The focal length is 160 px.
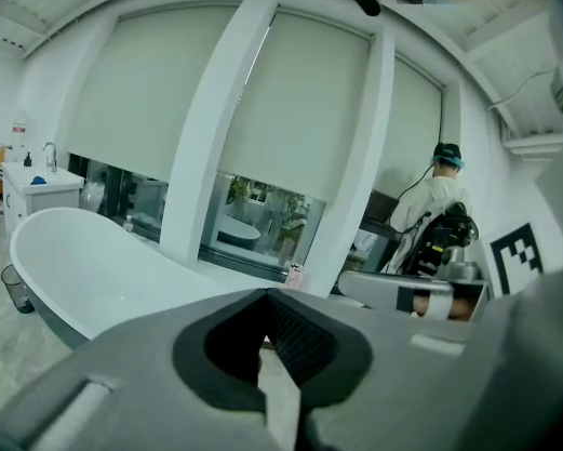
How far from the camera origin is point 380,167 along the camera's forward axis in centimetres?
107.2

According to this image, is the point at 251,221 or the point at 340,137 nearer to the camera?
the point at 340,137

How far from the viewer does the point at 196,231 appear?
0.94 metres

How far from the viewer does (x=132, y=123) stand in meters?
0.80

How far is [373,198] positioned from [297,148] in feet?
2.06

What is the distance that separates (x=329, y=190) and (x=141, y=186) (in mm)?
1684

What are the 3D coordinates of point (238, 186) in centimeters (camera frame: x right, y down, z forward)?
(-35.1, -31.7, 126.9)

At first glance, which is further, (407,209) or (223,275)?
(223,275)

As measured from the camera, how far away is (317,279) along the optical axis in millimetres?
1067

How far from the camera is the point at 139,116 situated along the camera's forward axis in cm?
79.4

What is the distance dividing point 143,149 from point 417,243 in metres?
1.77

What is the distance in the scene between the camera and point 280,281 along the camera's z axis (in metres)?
1.29

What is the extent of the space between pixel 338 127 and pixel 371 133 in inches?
9.23

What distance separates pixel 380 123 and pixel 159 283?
1658 millimetres

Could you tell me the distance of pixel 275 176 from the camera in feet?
3.24

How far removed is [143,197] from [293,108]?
1552 mm

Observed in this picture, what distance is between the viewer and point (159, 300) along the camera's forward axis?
33.26 inches

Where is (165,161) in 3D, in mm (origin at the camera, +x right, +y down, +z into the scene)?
(-780, -425, 897)

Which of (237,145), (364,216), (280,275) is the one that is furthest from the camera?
(280,275)

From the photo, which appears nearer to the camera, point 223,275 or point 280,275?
point 223,275

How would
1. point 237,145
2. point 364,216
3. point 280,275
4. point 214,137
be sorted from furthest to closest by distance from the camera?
point 280,275 → point 364,216 → point 237,145 → point 214,137

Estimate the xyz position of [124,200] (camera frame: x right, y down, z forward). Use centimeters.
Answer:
(-153.5, -21.8, 118.5)

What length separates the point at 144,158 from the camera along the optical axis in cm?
87.5
